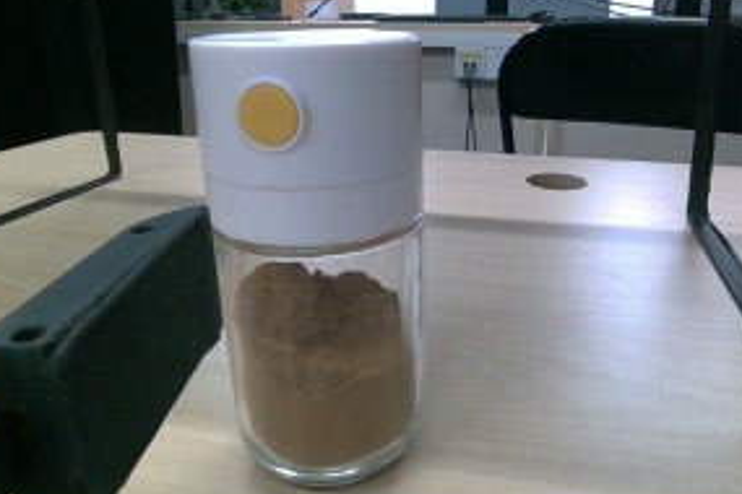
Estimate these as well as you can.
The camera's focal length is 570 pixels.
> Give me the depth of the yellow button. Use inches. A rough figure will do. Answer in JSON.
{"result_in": 5}
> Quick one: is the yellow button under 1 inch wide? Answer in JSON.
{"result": true}
